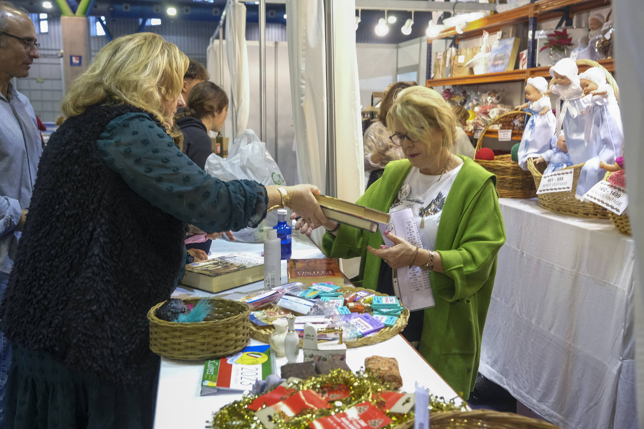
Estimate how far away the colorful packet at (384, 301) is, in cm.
164.1
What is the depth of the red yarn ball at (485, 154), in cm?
376.6
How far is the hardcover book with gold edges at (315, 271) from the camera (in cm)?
203.1
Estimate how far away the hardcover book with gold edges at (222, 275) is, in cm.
203.5
